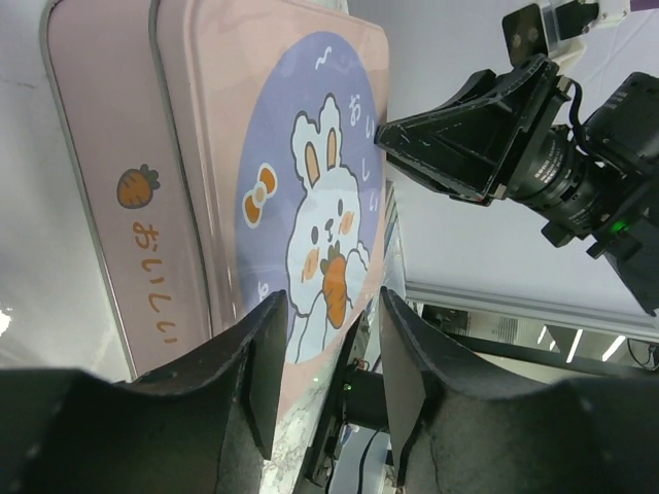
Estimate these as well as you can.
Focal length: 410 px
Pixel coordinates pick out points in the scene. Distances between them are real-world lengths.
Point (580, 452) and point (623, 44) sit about 47.9 cm from each other.
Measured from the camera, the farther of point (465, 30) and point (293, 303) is point (465, 30).
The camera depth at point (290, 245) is 17.6 cm.
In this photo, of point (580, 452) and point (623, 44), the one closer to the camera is point (580, 452).
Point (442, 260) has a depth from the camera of 74.4 cm.
